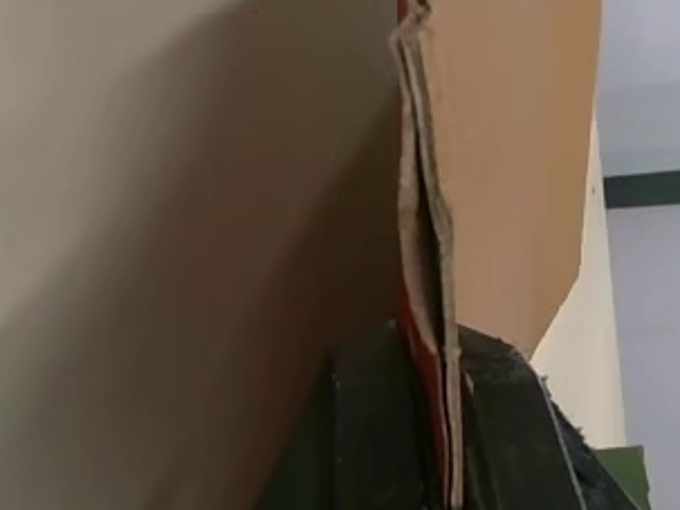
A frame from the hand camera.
Q1. distance camera the surface at (46, 349)
(Unit: metres) Just the number.
A1. 0.088

Q2. Range to the surface at (261, 508)? (Unit: metres) Just the number.
A2. 0.066

Q3. I need to know if the surface at (515, 403) is closer than 0.03m to the camera.
A3. no

Q4. Which object has the greater depth, the surface at (50, 293) or the surface at (573, 479)?
A4. surface at (50, 293)

Q5. What is the Euclidean distance between the surface at (50, 293) and the surface at (261, 508)? (Unit: metres) Just the number.
A5. 0.037

